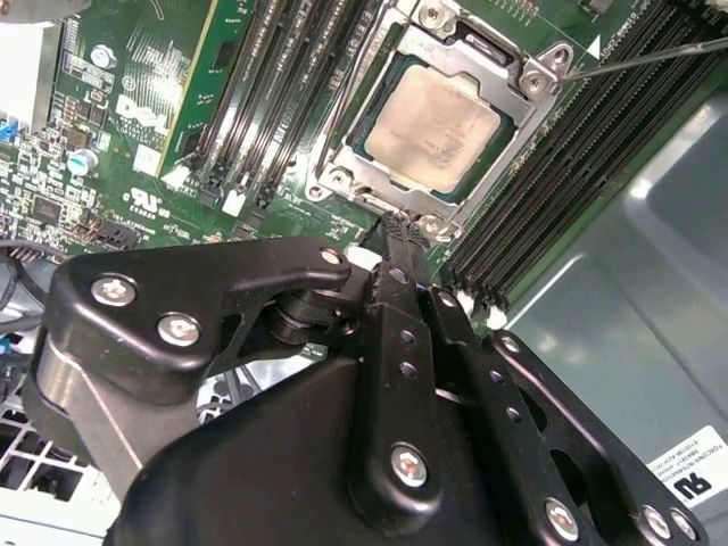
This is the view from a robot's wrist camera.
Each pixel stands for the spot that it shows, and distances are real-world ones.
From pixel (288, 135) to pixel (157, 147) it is 55 mm.
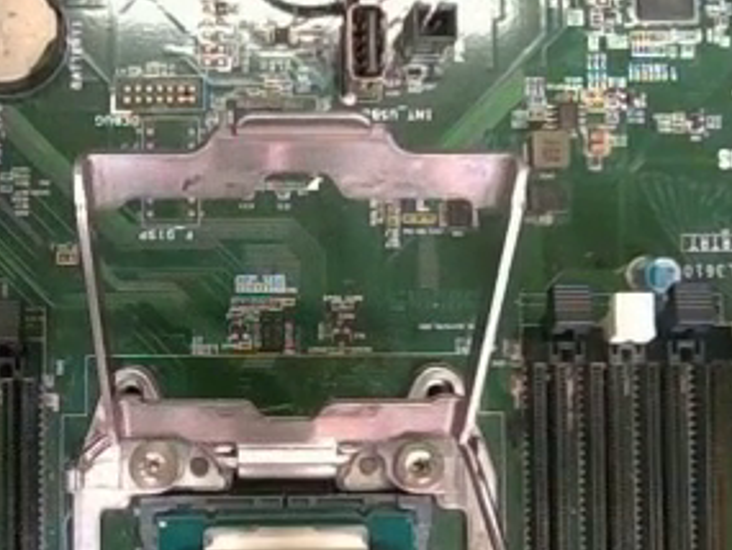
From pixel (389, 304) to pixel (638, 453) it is 52 mm.
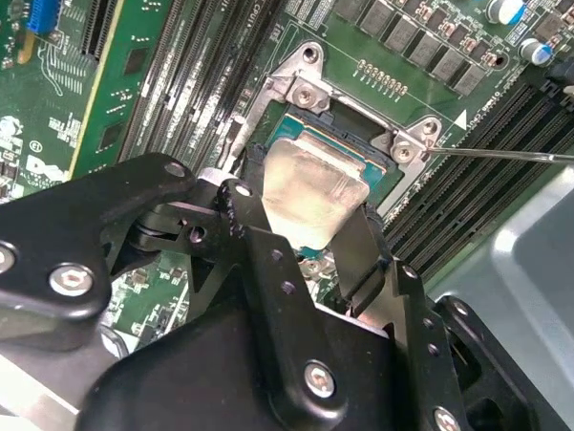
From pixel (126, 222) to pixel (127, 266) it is 14 mm.
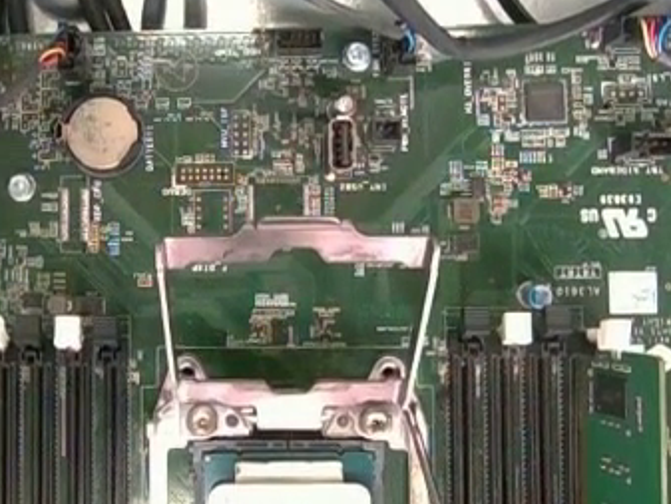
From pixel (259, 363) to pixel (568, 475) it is 87 mm.
